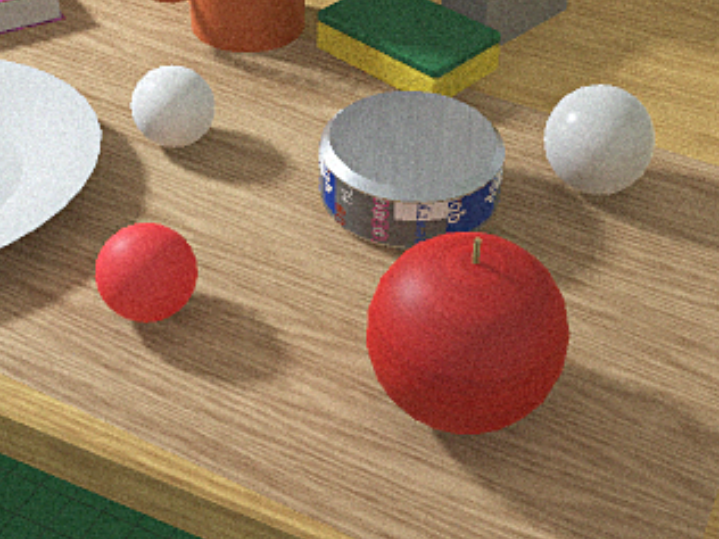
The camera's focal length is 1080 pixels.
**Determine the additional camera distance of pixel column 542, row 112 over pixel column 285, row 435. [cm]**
16.1 cm

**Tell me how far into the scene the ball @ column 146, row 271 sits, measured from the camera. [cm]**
42.2 cm

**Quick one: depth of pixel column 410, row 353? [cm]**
36.9 cm

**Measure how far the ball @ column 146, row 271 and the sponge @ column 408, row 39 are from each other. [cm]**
22.3 cm

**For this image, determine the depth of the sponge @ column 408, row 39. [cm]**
57.3 cm

